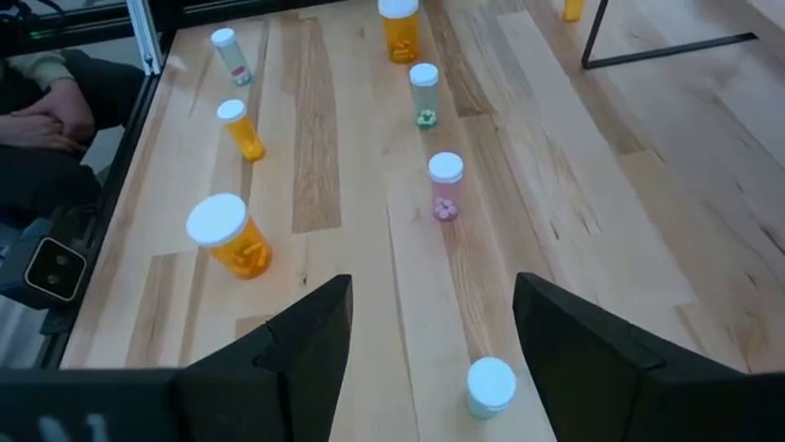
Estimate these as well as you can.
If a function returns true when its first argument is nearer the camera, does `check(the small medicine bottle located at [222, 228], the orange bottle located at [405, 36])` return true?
yes
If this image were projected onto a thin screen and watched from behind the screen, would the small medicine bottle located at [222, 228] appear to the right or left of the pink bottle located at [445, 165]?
right
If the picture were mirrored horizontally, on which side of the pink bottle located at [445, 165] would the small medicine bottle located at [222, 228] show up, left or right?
right
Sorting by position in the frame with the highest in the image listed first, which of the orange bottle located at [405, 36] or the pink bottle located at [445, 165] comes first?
the orange bottle
